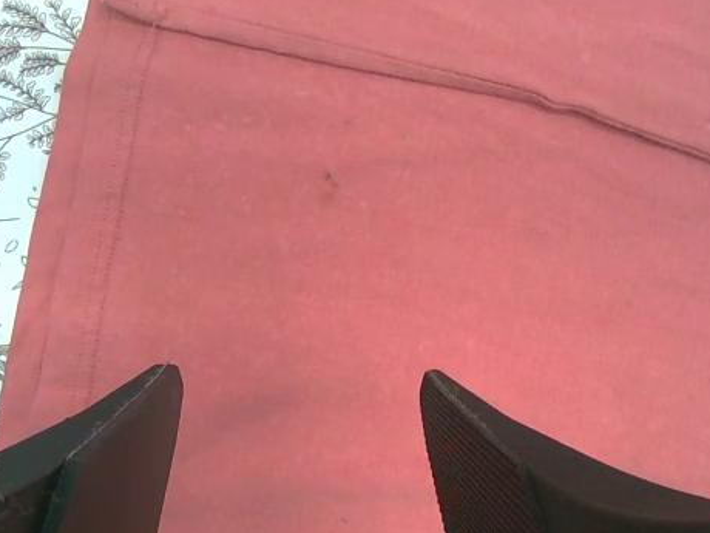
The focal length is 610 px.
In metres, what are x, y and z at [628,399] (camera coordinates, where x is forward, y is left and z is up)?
(0.255, -0.112, -0.055)

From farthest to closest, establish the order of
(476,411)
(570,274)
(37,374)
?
1. (570,274)
2. (37,374)
3. (476,411)

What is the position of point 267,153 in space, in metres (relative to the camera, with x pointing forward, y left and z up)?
(0.251, 0.036, 0.046)

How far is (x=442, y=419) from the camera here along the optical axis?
0.126 meters

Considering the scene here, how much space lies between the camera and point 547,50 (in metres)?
0.264

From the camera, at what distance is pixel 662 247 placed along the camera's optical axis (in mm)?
262

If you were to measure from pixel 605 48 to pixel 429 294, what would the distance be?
126 mm

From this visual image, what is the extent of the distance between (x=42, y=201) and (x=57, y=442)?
18.1 centimetres

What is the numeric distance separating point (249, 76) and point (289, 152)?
0.118 feet

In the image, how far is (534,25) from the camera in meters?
0.265

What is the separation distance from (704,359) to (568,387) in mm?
58

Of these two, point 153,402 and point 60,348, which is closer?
point 153,402

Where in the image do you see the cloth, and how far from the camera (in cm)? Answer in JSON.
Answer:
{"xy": [437, 166], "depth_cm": 25.7}

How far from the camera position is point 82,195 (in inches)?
9.54

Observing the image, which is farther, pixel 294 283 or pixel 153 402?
pixel 294 283

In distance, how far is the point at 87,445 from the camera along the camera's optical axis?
0.290ft

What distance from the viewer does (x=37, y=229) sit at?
0.786 feet

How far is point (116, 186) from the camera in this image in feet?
0.801
